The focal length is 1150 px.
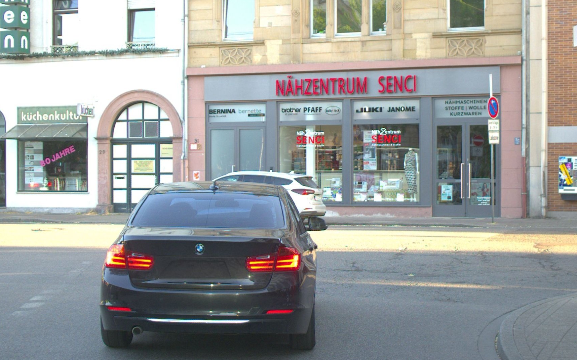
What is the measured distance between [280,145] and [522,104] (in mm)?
7471

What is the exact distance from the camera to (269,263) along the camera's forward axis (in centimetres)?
880

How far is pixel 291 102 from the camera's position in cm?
3544

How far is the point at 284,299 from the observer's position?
8.86 metres

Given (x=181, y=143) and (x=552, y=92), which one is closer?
(x=552, y=92)

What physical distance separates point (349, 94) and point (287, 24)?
2984 millimetres

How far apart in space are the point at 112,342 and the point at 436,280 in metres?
7.39

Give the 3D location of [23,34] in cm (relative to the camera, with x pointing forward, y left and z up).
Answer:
(3757, 867, 472)

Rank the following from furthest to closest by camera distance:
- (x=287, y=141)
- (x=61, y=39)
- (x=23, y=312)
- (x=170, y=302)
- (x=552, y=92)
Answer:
(x=61, y=39)
(x=287, y=141)
(x=552, y=92)
(x=23, y=312)
(x=170, y=302)

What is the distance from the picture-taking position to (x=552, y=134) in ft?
107

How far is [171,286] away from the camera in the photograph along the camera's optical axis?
8.81 meters

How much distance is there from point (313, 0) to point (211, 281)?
89.4ft

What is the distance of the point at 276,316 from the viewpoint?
868 centimetres

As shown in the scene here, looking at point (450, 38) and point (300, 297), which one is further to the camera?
point (450, 38)

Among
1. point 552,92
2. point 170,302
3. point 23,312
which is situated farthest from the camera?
point 552,92

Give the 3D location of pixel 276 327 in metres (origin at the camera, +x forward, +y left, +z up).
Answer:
(8.67, 0.09, -1.11)

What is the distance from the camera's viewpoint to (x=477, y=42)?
33.5 metres

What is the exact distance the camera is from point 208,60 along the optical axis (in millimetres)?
36440

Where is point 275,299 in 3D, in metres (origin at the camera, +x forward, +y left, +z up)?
(8.82, 0.10, -0.91)

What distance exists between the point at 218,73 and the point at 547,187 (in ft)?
35.3

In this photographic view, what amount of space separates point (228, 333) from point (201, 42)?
2862cm

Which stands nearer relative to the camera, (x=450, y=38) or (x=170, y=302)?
(x=170, y=302)

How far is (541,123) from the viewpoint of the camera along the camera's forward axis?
108ft
